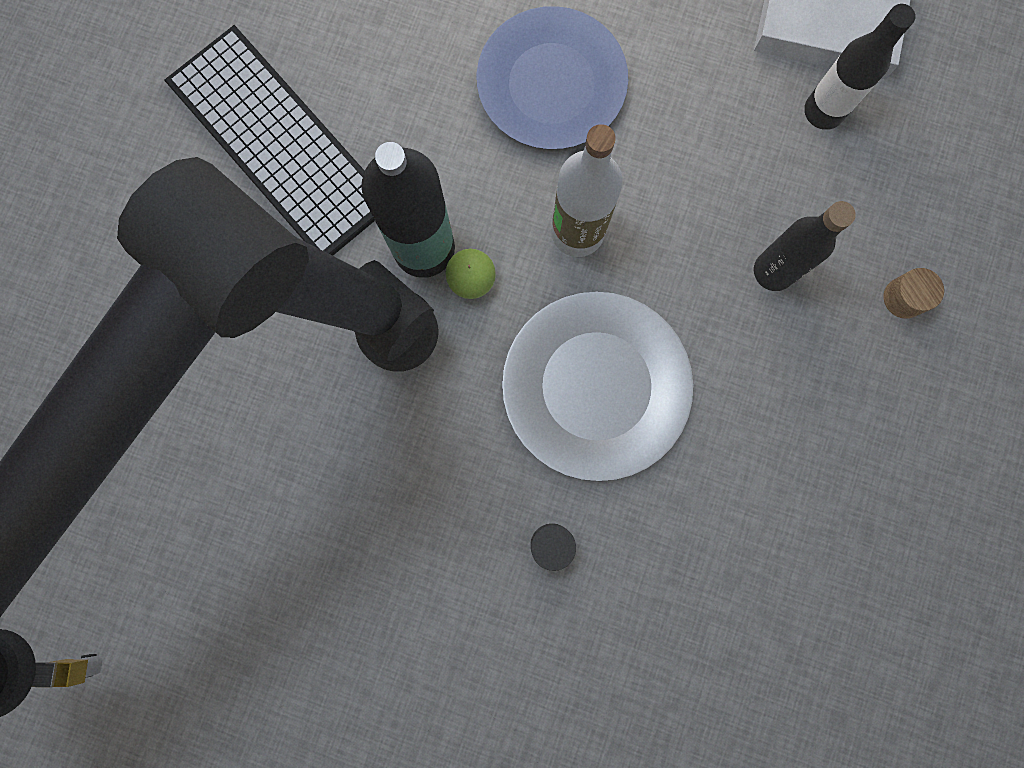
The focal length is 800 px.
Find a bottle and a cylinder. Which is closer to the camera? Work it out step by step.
Bottle: at (409, 209), depth: about 87.5 cm
Cylinder: at (913, 293), depth: about 106.3 cm
Compare the depths: 87.5 < 106.3
Closer to the camera: bottle
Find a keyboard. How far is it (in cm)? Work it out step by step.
Position in the image: (275, 140)
Edges: (200, 52), (358, 233)
Span in pixels = sqrt((358 - 200)^2 + (233 - 52)^2) = 240 px
Physical span: about 35.8 cm
Distance = focal length * physical span / span in pixels = 800 * 35.8 / 240 = 119.3 cm
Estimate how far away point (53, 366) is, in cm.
110.2
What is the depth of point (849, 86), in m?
1.031
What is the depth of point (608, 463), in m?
1.071
